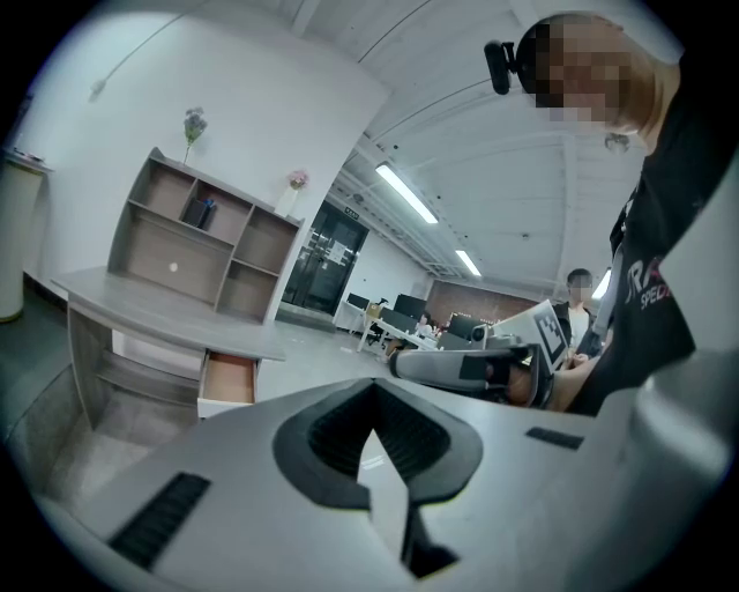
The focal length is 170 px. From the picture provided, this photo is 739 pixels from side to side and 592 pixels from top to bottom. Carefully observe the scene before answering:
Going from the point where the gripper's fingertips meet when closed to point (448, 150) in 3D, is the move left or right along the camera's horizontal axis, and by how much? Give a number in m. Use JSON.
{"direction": "right", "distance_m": 0.661}

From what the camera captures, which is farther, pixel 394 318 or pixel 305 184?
pixel 394 318

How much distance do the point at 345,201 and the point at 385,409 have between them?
9.072 feet

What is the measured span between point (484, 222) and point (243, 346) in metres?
2.471

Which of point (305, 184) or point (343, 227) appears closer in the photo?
point (305, 184)

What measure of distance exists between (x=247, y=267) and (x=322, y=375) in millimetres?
1188

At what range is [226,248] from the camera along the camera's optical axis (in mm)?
601

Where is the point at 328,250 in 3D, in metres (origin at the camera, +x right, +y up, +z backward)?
(-0.677, 0.712, -2.698)

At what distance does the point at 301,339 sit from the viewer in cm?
208.7

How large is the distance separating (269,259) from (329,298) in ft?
7.161

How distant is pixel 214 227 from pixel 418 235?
267.9cm

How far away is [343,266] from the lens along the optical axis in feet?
9.500

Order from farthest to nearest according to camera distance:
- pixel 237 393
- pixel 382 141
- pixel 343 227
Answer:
pixel 343 227 → pixel 382 141 → pixel 237 393

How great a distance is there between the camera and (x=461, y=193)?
5.191 feet

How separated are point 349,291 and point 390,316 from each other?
1.180 metres

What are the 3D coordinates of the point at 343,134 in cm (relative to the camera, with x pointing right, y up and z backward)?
(-15.6, 91.4, -78.2)

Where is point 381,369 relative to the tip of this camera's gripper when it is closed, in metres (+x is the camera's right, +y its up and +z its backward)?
(0.129, -0.897, -2.004)

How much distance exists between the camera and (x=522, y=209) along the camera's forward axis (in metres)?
1.340

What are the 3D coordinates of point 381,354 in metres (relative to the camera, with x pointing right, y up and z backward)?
(0.169, -0.939, -2.657)

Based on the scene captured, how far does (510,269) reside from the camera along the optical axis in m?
2.441

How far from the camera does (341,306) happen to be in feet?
9.896

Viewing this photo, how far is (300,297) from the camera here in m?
2.614

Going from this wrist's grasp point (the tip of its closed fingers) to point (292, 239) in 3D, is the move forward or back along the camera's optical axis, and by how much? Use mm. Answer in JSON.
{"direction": "forward", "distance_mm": 661}

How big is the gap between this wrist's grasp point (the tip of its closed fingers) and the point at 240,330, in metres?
0.685

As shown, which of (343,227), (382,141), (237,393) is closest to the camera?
(237,393)

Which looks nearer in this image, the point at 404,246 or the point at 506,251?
the point at 506,251

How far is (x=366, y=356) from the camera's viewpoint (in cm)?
237.0
